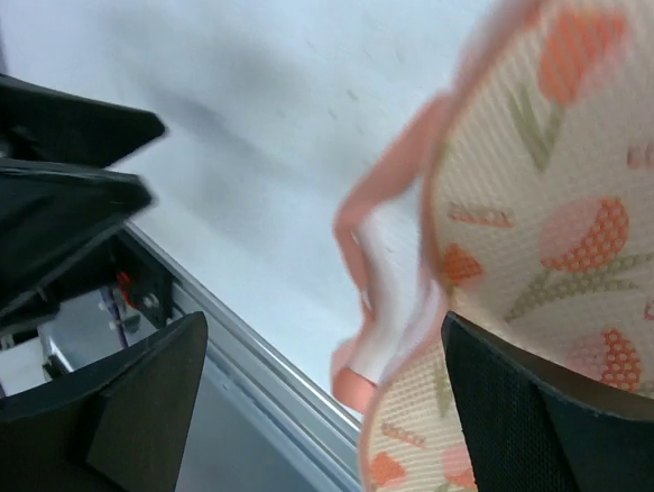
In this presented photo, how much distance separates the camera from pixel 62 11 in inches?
14.09

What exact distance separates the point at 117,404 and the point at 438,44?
155 millimetres

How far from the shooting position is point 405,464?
202 millimetres

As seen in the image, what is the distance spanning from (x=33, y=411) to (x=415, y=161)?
6.11 inches

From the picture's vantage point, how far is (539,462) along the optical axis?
0.08 meters

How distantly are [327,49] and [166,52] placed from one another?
135 mm

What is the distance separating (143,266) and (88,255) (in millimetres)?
50

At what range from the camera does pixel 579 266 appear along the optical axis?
0.13 meters

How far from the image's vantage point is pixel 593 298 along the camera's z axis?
0.13 meters

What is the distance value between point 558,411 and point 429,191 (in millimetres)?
95

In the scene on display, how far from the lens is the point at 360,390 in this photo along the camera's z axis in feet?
0.84

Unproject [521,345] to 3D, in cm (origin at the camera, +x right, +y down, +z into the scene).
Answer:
(6.7, 3.4, 15.1)

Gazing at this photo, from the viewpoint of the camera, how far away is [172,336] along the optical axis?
115mm

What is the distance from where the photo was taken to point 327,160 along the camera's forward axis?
0.717 feet

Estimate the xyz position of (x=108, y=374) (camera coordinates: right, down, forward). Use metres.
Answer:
(-0.044, 0.026, 0.088)

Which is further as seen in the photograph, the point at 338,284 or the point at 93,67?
the point at 93,67

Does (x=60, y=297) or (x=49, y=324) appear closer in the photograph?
(x=60, y=297)

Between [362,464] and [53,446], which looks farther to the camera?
[362,464]

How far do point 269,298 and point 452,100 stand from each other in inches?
7.40

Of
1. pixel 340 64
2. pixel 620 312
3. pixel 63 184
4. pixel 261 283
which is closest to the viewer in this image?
pixel 620 312

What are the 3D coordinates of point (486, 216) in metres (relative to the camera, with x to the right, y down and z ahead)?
(0.051, -0.009, 0.141)

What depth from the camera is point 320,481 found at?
1.060ft

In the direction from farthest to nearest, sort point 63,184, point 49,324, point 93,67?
point 49,324 > point 93,67 > point 63,184
